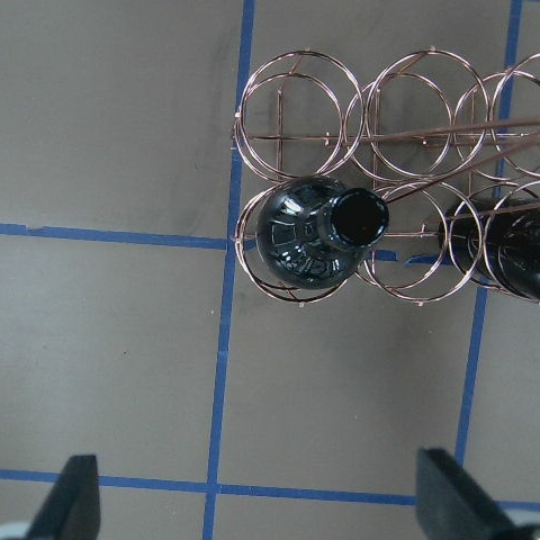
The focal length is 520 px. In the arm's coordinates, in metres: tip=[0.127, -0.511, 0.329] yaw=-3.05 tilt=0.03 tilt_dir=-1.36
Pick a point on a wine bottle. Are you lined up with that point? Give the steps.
Wine bottle: pixel (318, 225)
Where the gripper would land: (230, 311)
Gap right in the image ≈ 0.038 m
Gap up in the image ≈ 0.074 m
Image right, in the arm's axes = (cos(yaw), sin(yaw)) = (cos(-3.05), sin(-3.05)) = (-0.996, -0.091)
Image up, in the arm's axes = (-sin(yaw), cos(yaw)) = (0.091, -0.996)
Move = gap right × image right + gap up × image up = 0.038 × (-0.996, -0.091) + 0.074 × (0.091, -0.996) = (-0.031, -0.077) m
New position = tip + move = (0.127, -0.511) + (-0.031, -0.077) = (0.096, -0.588) m
Distance to move = √((-0.031)² + (-0.077)²) = 0.083 m
Lined up (within 0.02 m)? 0.083 ≥ 0.02, so no
